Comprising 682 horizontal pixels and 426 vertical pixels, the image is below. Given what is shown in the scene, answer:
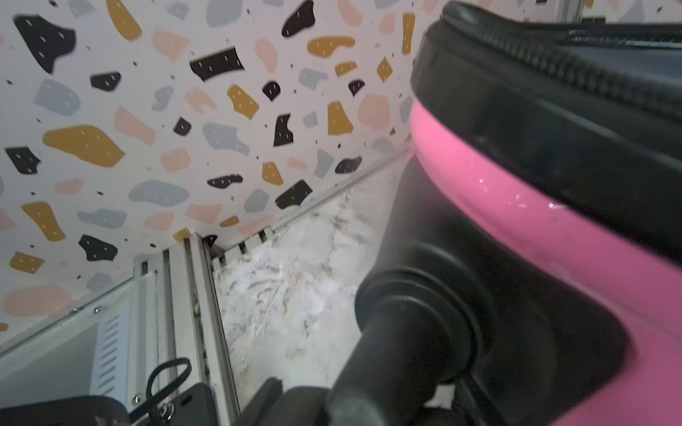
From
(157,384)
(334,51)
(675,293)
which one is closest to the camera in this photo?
(675,293)

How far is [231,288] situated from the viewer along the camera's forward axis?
0.36m

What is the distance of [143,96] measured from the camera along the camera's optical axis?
0.36 m

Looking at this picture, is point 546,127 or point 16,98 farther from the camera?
point 16,98

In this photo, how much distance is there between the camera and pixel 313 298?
319 millimetres

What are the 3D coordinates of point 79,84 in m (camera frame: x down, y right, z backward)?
(-0.119, -0.260, -0.331)

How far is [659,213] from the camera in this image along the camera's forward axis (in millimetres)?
56

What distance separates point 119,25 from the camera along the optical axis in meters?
0.32

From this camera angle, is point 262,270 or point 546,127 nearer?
point 546,127

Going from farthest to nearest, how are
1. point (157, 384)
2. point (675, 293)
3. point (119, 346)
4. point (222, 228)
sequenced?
1. point (222, 228)
2. point (119, 346)
3. point (157, 384)
4. point (675, 293)

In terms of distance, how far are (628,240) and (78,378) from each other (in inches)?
18.45

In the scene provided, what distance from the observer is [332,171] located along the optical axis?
1.639 feet

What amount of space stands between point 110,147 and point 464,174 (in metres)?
0.41

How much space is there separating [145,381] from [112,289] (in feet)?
0.53

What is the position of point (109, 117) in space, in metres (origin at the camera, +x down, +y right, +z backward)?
(-0.095, -0.248, -0.354)

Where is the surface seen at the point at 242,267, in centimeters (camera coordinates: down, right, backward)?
(6.3, -11.8, -38.1)

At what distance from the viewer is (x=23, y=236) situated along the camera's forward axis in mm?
375

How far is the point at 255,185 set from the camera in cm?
45.9

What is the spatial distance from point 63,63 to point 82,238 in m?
0.19

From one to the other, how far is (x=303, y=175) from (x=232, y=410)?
305mm

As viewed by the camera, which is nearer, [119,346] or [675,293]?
[675,293]

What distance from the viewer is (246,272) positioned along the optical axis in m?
0.38

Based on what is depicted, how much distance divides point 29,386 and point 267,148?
360 mm
